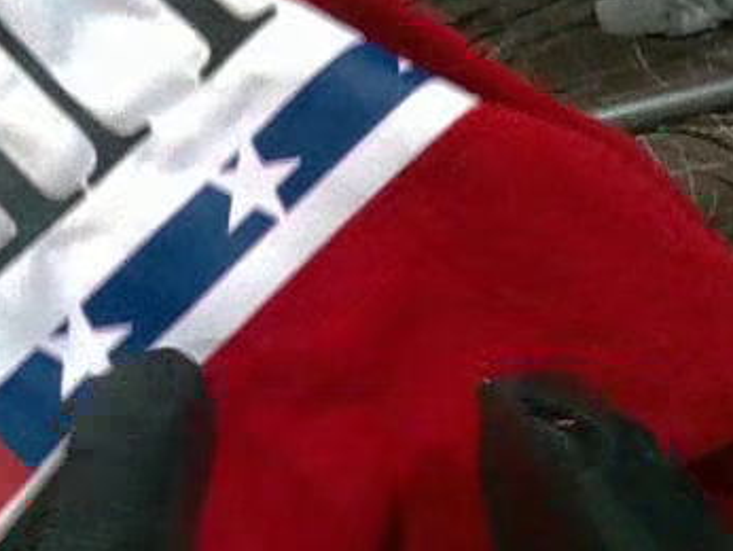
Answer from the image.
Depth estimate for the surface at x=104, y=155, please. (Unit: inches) Around 4.5 in
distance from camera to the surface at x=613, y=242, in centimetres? Around 12.5 cm
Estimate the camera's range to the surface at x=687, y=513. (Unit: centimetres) Around 7.1 cm
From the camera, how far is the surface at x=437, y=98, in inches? Around 4.9 in
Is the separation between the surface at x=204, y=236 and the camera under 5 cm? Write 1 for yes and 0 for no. 0
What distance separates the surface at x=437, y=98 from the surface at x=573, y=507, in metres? Around 0.068 m
